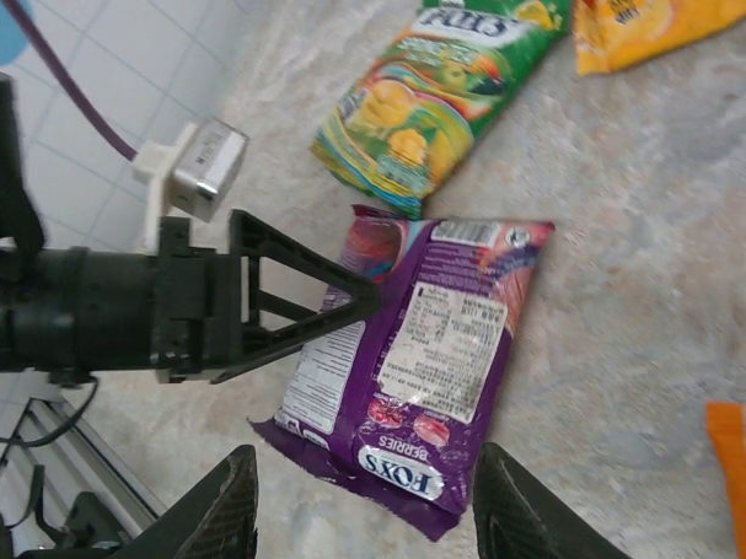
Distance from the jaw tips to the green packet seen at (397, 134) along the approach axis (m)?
Roughly 0.240 m

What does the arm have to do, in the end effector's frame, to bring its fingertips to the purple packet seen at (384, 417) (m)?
Right: 0.009 m, down: 0.082 m and forward: 0.114 m

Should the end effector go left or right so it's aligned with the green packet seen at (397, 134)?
Right

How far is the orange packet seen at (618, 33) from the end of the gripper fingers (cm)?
Roughly 25.3 cm

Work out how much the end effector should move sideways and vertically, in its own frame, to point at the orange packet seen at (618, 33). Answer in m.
Right: 0.126 m and up: 0.087 m

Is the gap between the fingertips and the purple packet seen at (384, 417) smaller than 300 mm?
Yes

